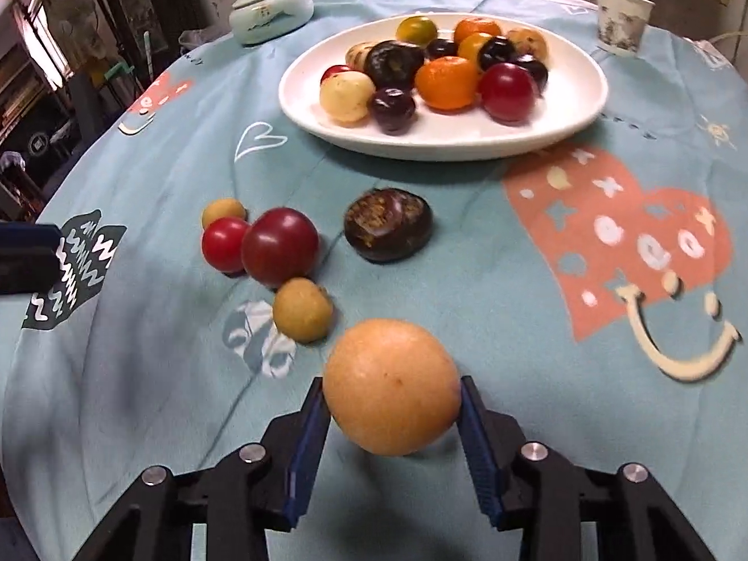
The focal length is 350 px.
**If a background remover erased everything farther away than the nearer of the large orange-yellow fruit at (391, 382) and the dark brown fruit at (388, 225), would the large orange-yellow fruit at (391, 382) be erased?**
No.

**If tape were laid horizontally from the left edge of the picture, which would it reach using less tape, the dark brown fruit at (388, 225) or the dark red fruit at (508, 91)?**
The dark brown fruit.

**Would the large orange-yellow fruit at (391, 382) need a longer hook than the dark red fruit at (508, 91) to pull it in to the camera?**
No.

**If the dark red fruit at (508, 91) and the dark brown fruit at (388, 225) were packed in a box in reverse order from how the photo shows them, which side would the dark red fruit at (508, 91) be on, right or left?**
Left.

